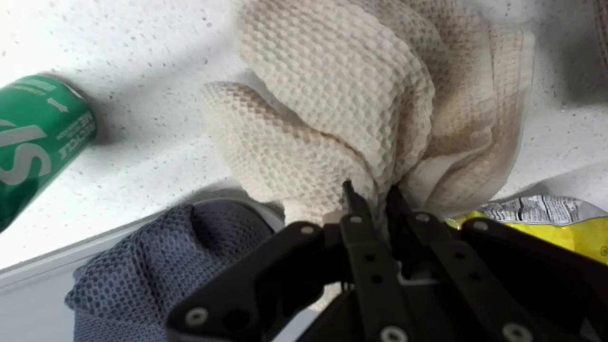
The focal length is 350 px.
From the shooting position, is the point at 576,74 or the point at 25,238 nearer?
the point at 576,74

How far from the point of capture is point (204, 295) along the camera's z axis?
8.9cm

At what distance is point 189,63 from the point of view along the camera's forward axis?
23.0 centimetres

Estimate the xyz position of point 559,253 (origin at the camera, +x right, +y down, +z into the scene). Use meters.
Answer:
(0.075, 0.026, 0.103)

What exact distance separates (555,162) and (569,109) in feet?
0.152

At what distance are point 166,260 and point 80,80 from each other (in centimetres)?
13.3

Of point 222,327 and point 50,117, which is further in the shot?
point 50,117

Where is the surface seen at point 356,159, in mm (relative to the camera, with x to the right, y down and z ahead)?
(20, -3, 141)

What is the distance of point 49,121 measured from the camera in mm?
200

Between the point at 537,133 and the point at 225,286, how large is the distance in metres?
0.272

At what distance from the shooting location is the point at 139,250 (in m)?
0.232

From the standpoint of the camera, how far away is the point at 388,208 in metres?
0.145

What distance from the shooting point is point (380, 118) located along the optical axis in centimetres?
13.6

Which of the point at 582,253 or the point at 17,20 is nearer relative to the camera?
the point at 17,20

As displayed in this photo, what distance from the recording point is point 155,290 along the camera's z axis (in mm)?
244

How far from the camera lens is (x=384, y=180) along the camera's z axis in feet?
0.472

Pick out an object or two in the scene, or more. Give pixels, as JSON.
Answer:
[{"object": "cream cloth", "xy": [333, 85]}]

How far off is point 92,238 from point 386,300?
0.309 metres
